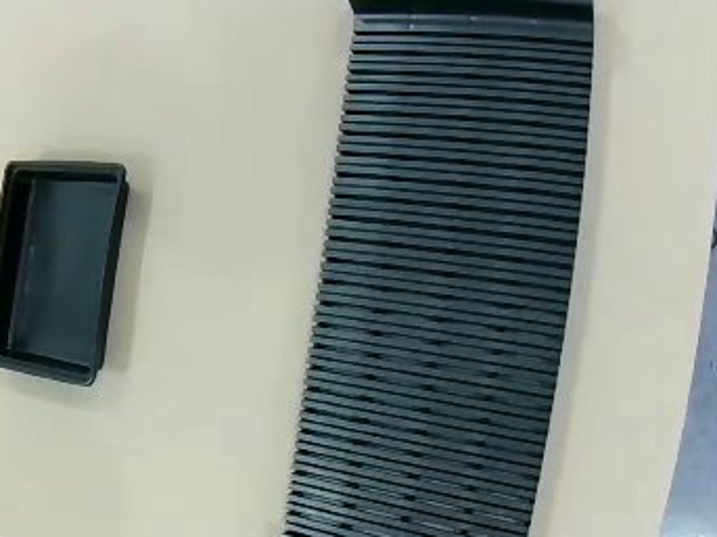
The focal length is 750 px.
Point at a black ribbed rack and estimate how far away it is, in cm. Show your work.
Pixel: (446, 274)
Opposite edges: (321, 286), (565, 320)
Size in the image = √((565 - 321)² + (320 - 286)²) = 246 px
Actual size ≈ 17.6 cm
Distance from the camera = focal length × actual size / size in the image = 750 × 17.6 / 246 = 53.7 cm
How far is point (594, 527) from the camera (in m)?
0.486
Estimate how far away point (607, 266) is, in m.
0.479
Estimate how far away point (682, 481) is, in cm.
124.2
